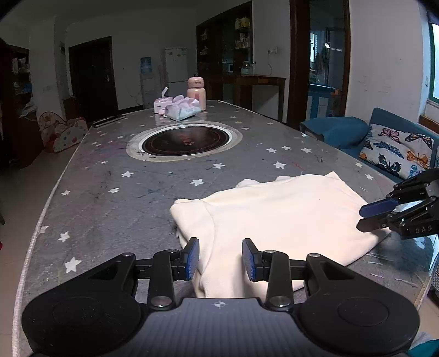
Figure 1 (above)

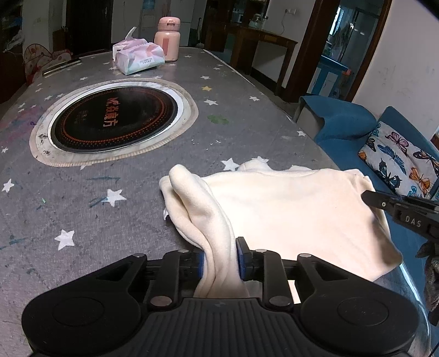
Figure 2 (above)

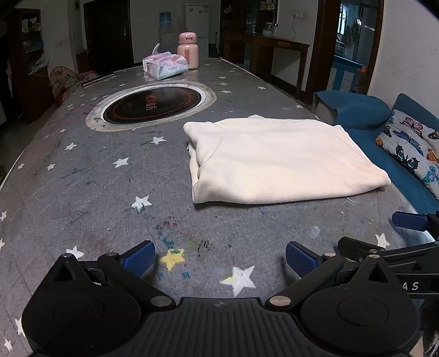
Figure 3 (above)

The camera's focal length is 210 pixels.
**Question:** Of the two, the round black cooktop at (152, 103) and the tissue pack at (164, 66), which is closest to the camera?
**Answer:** The round black cooktop.

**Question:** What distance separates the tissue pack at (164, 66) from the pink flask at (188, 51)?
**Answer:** About 0.137 m.

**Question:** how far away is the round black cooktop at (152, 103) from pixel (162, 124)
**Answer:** About 0.134 m.

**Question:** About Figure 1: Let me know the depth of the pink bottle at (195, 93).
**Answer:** About 0.764 m.

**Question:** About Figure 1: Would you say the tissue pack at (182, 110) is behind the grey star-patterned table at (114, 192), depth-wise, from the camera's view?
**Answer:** Yes.

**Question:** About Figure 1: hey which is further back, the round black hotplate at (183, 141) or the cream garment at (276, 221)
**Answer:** The round black hotplate.

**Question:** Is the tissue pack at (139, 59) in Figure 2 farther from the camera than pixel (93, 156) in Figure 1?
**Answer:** No.

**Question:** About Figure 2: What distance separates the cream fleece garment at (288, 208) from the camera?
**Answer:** About 0.189 m.

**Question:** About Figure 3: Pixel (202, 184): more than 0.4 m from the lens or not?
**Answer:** No.

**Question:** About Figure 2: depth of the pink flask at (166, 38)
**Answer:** About 0.453 m.

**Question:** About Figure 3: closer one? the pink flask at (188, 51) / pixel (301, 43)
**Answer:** The pink flask at (188, 51).

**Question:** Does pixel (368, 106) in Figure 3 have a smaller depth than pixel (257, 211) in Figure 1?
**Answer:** No.

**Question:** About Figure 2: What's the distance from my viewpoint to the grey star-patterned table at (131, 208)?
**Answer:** About 0.186 m.

